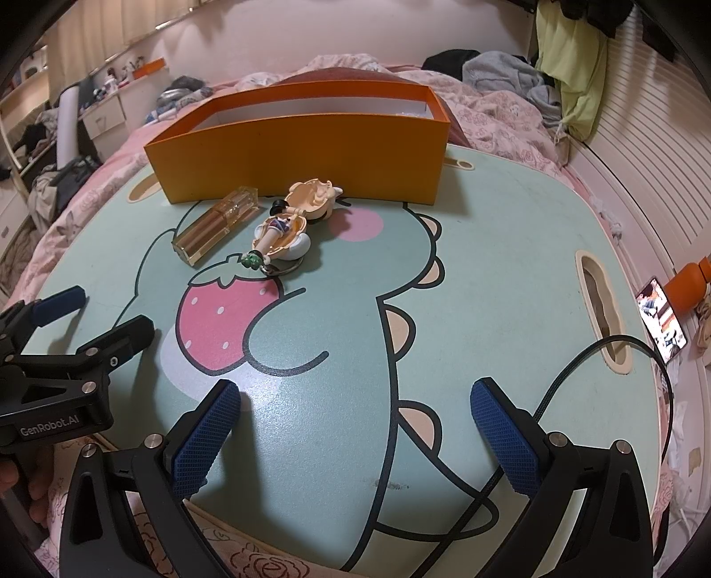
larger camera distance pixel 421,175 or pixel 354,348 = pixel 421,175
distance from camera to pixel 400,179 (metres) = 0.171
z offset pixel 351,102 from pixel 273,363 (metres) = 0.102
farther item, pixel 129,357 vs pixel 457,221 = pixel 457,221
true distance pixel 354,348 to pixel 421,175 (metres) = 0.123
